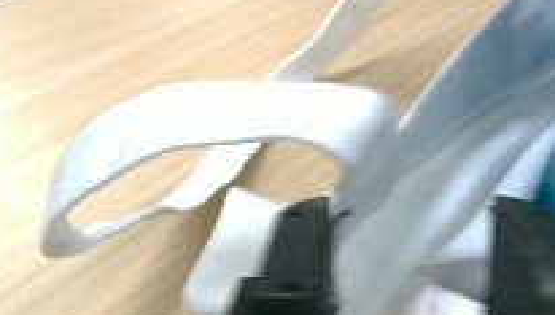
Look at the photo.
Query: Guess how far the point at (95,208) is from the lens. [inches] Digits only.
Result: 11.0
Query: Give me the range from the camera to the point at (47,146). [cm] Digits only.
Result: 31.5
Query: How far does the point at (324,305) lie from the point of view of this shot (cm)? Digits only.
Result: 7.7
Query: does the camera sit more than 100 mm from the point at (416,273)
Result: yep
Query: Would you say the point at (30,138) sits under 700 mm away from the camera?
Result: yep
